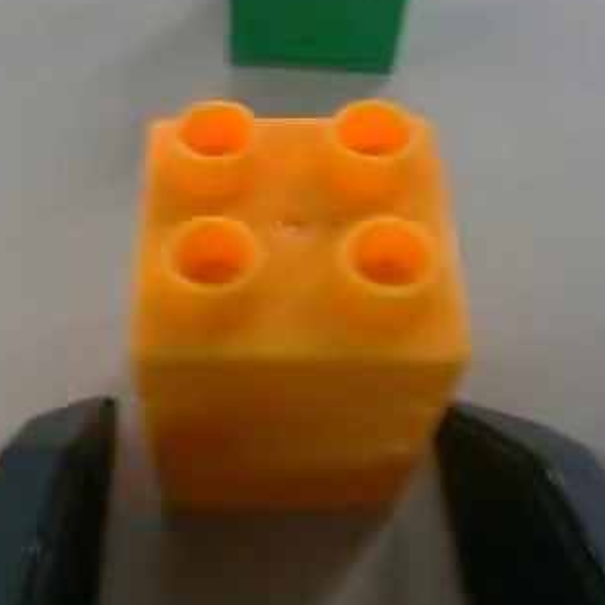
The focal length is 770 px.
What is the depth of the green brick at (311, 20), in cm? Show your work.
Real size ≈ 3.0 cm
Edge pixels: (232, 19), (401, 23)
Size in the image = sqrt((401 - 232)^2 + (23 - 19)^2) = 169 px
Distance = focal length * real size / size in the image = 770 * 3.0 / 169 = 13.7 cm
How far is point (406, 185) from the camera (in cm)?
8.1
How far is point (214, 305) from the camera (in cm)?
7.2
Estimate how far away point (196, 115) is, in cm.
8.5
